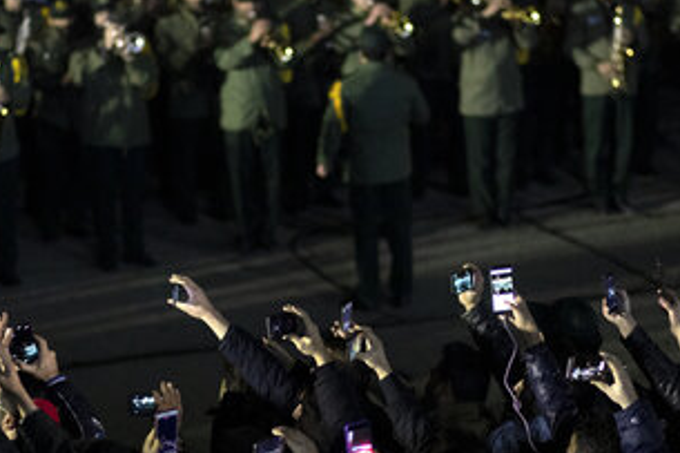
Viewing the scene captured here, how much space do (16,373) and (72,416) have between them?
47 cm

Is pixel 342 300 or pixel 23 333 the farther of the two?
pixel 342 300

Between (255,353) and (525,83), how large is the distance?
7658mm

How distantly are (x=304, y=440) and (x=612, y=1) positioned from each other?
884cm

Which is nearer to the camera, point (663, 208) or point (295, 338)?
point (295, 338)

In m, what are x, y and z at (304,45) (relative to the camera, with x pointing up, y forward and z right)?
(1.36, 15.22, -0.27)

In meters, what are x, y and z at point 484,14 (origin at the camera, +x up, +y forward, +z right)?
(1.56, 14.90, 1.07)

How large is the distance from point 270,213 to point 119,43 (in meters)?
1.69

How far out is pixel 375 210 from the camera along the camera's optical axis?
44.1 feet

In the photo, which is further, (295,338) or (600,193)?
(600,193)

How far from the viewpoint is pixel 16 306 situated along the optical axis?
535 inches

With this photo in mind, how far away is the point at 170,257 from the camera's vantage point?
14.6m

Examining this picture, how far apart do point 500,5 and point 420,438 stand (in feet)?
23.8

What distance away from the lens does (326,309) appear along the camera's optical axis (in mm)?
13568

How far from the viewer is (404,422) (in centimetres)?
816

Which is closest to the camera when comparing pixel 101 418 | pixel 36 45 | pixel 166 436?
pixel 166 436

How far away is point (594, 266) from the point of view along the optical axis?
14.3 meters

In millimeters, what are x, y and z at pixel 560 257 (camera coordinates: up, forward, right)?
(-225, 14533, 1591)

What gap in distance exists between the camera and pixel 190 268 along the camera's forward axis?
47.0 feet

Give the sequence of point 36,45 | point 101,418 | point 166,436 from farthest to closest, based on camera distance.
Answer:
point 36,45 > point 101,418 > point 166,436

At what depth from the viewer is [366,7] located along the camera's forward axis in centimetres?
1446

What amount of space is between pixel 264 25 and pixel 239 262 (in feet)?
5.62

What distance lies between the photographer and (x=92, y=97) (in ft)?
45.9
